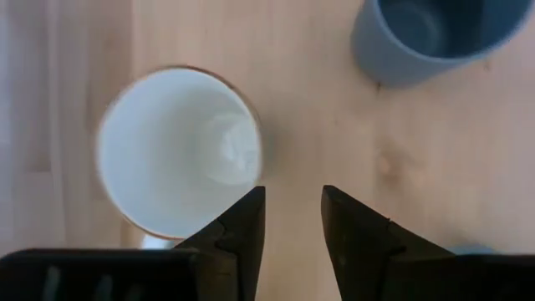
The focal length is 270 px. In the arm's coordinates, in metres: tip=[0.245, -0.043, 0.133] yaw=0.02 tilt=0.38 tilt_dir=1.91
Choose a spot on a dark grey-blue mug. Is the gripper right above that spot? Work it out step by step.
Dark grey-blue mug: at (419, 37)
Going straight down, the gripper lands at: (300, 175)
Gap right in the image ≈ 0.103 m
Gap up in the image ≈ 0.121 m
Image right, in the arm's axes = (cos(yaw), sin(yaw)) = (cos(0.02), sin(0.02)) = (1.000, 0.020)
Image up, in the arm's axes = (-sin(yaw), cos(yaw)) = (-0.020, 1.000)
Move = gap right × image right + gap up × image up = 0.103 × (1.000, 0.020) + 0.121 × (-0.020, 1.000) = (0.101, 0.123) m
Target = tip + move = (0.245, -0.043) + (0.101, 0.123) = (0.346, 0.080) m
Length of the move = √(0.101² + 0.123²) = 0.159 m
Lined up (within 0.02 m)? 0.159 ≥ 0.02, so no
